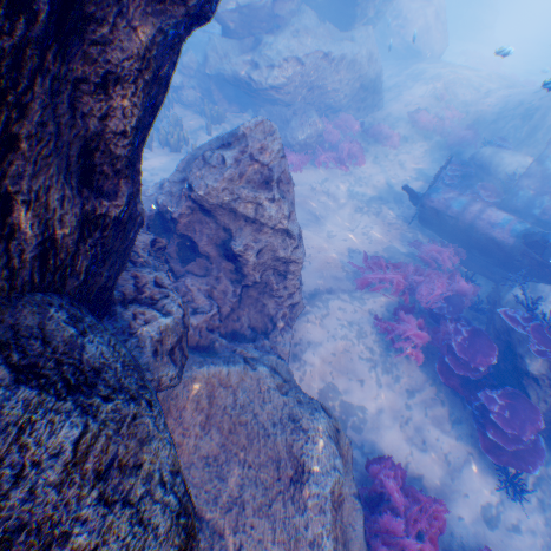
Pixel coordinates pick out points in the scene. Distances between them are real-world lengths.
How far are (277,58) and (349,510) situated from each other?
1292cm

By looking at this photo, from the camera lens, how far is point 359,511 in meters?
5.85

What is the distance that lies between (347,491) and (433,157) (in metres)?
14.0

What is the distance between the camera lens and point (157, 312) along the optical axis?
13.9 ft

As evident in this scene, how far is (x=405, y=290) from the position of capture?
9757 millimetres

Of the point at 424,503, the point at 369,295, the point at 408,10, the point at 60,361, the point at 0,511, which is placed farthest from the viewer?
the point at 408,10

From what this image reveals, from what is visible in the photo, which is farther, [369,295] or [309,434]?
[369,295]

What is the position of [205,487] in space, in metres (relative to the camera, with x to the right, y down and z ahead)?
(-0.76, 2.39, 4.63)

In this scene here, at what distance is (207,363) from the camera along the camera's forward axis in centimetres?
531

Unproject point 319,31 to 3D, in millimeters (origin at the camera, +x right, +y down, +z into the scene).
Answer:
(1722, -9537, 13846)

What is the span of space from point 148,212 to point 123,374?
501cm

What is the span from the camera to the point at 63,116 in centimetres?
269

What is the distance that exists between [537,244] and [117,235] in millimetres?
9604

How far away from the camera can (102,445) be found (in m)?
2.13

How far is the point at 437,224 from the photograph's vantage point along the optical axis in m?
11.0

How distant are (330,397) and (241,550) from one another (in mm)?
3739

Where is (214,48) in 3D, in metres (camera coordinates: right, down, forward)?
(-2.21, -8.35, 13.49)

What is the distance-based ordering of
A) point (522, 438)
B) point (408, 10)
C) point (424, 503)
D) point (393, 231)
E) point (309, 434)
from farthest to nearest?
point (408, 10)
point (393, 231)
point (522, 438)
point (424, 503)
point (309, 434)

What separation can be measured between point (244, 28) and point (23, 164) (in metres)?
13.4

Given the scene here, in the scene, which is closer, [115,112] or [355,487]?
[115,112]

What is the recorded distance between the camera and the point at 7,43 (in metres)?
2.06

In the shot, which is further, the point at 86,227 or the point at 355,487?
the point at 355,487

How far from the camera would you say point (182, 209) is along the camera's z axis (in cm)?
656
